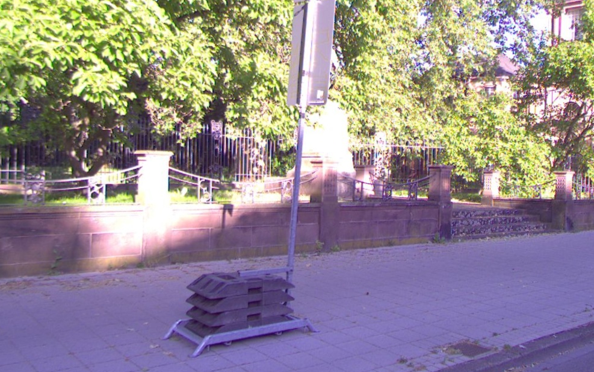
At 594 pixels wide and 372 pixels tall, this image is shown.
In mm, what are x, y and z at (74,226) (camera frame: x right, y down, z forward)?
(-2700, 474, 7540)

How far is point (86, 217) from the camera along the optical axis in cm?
765

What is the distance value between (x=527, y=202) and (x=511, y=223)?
7.01 feet

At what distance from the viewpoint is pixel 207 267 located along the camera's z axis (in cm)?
799

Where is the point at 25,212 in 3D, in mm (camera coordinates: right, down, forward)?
(-3120, 291, 7190)

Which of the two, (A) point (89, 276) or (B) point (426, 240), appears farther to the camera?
(B) point (426, 240)

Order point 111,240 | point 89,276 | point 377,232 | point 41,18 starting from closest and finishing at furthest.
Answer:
1. point 41,18
2. point 89,276
3. point 111,240
4. point 377,232

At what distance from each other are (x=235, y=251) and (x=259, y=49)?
284cm

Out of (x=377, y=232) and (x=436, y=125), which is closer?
(x=377, y=232)

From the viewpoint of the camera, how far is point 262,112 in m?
8.37

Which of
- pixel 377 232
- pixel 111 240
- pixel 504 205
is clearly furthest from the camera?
pixel 504 205

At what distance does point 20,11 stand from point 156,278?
3.10 meters

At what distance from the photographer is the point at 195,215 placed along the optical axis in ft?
27.9

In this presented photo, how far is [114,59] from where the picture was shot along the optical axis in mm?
6295

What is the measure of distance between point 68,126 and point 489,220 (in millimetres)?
9128

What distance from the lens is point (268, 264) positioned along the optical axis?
8.34m

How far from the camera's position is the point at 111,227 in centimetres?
782

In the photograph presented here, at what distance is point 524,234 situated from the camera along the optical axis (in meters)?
13.0

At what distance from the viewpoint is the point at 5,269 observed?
23.4ft

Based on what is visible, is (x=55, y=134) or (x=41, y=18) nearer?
(x=41, y=18)

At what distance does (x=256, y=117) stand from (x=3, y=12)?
3.31 meters

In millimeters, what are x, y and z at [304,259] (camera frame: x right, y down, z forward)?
(126, 1036, 8810)

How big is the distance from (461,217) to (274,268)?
6.50 metres
